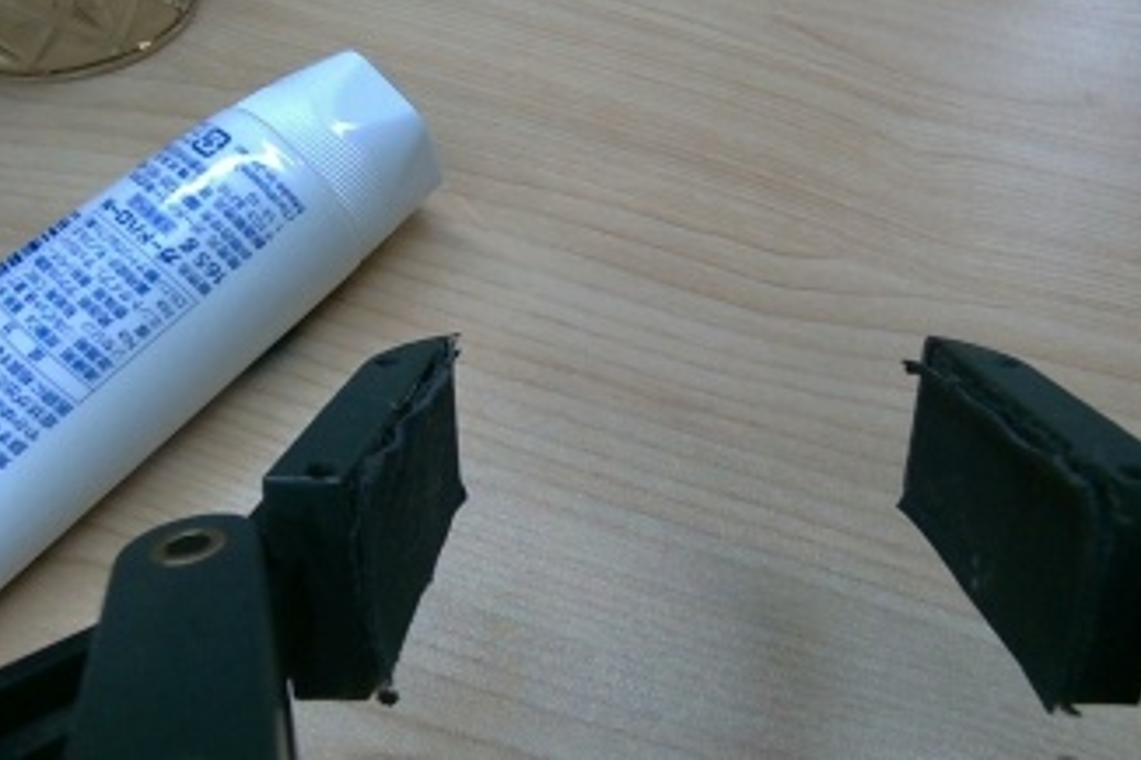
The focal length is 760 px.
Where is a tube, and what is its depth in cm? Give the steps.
Position in the image: (43, 380)
Opposite edges: (18, 254), (174, 428)
Apparent size = √((174 − 18)² + (428 − 254)²) = 234 px
Actual size ≈ 3.9 cm
Distance from the camera = focal length × actual size / apparent size = 760 × 3.9 / 234 = 12.7 cm
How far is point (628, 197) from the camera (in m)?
0.187
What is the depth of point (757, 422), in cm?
15.2
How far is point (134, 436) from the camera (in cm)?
12.9
